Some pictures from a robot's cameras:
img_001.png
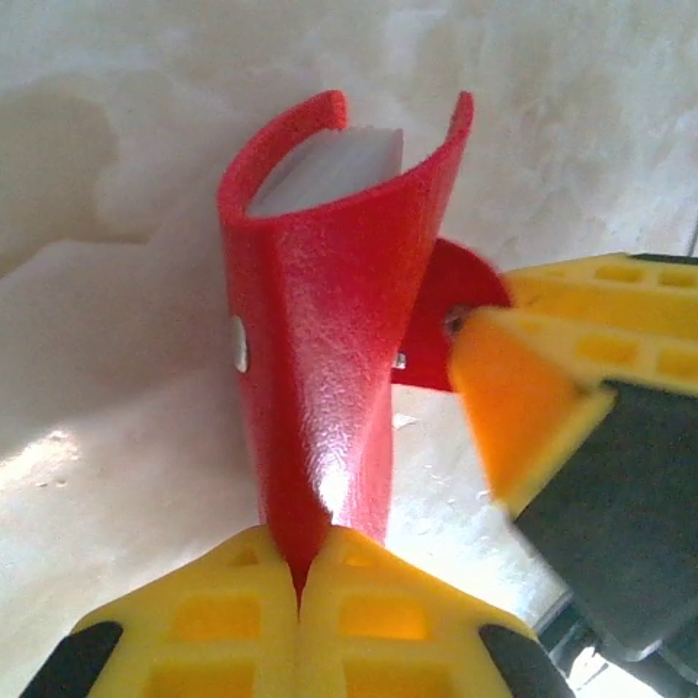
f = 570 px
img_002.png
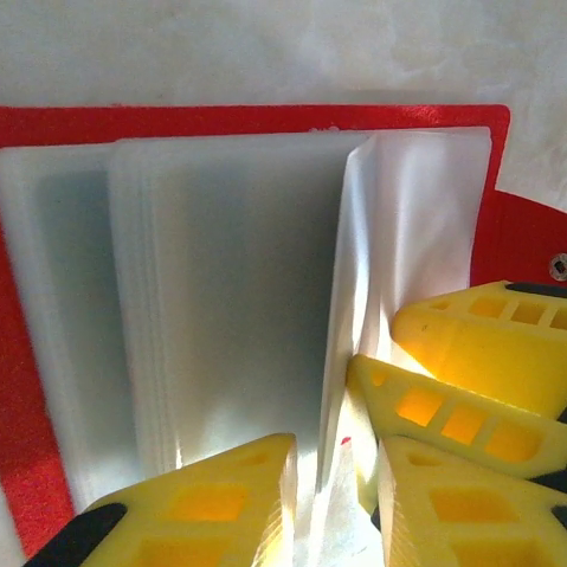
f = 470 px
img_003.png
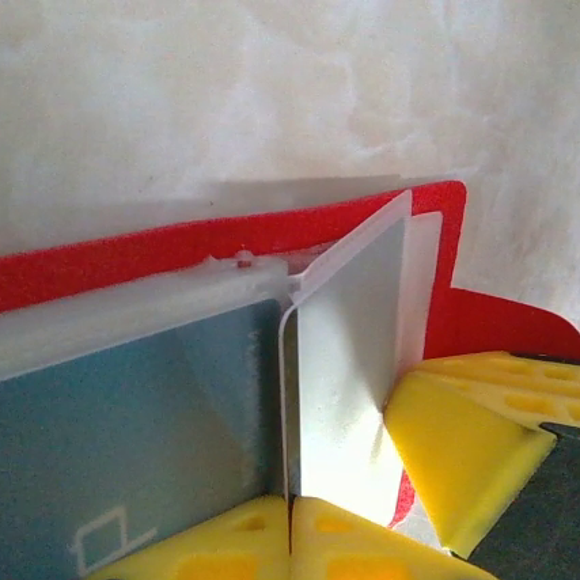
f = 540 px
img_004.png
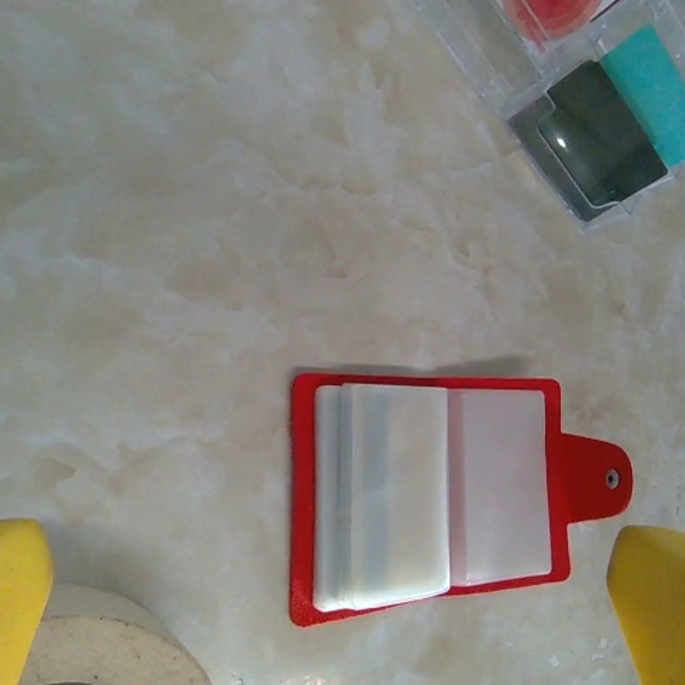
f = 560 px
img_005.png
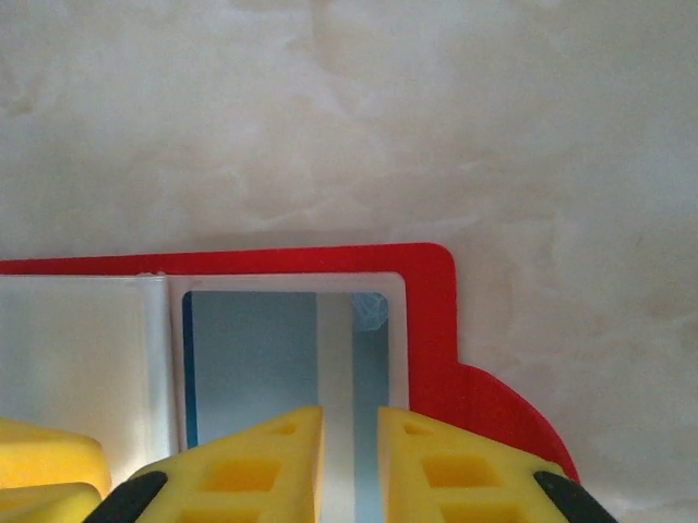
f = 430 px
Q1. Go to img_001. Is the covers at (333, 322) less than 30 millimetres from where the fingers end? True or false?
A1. False.

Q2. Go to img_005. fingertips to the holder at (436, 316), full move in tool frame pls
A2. Right by 20 millimetres, then up by 18 millimetres, then forward by 17 millimetres.

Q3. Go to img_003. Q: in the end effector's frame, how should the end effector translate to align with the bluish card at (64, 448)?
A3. Left by 24 millimetres, then up by 36 millimetres.

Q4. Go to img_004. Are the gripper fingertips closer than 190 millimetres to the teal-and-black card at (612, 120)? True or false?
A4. False.

